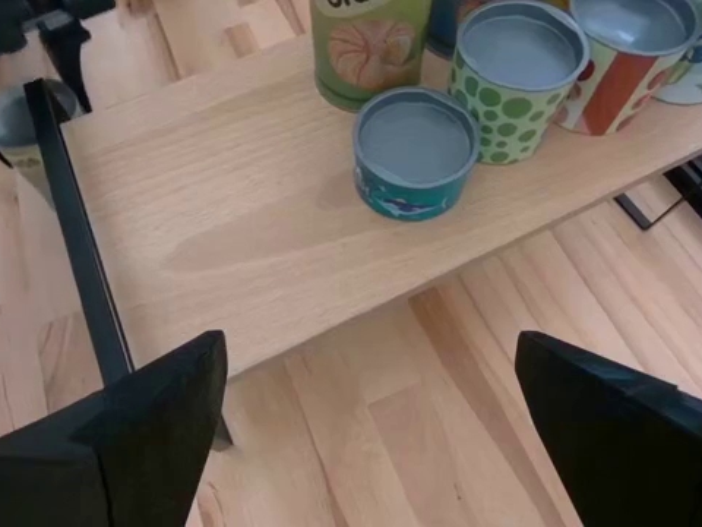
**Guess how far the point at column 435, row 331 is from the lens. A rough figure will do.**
38 centimetres.

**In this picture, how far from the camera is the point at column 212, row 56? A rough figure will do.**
51 centimetres.

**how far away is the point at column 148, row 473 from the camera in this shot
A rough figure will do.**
7 centimetres.

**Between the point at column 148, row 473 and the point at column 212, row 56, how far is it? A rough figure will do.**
53 centimetres.

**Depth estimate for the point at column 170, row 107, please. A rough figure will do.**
29 centimetres.

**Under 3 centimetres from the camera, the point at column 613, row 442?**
No.

